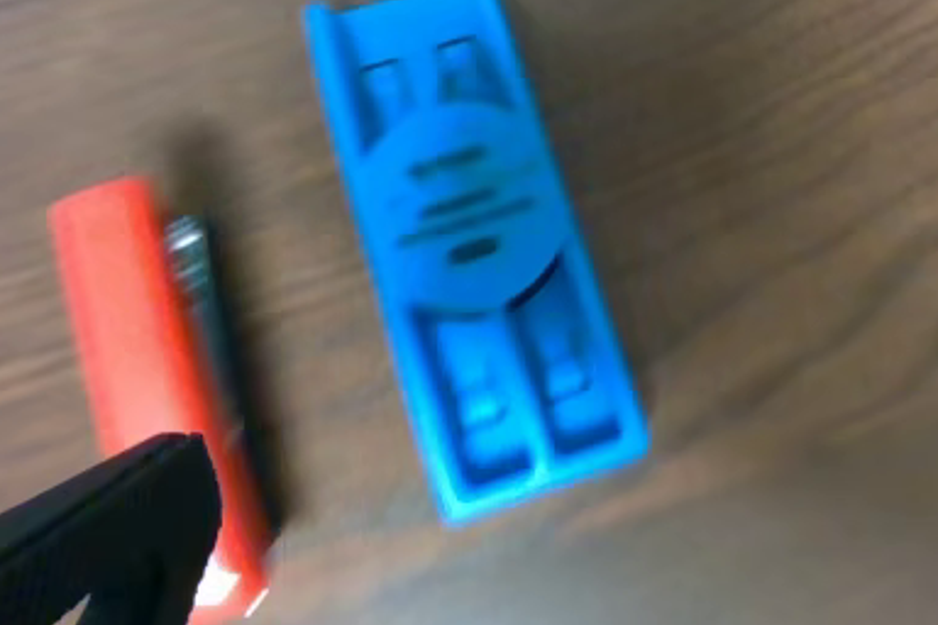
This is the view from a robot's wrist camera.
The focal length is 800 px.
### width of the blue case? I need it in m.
0.050 m

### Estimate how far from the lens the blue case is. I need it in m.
0.191 m

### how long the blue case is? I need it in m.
0.140 m

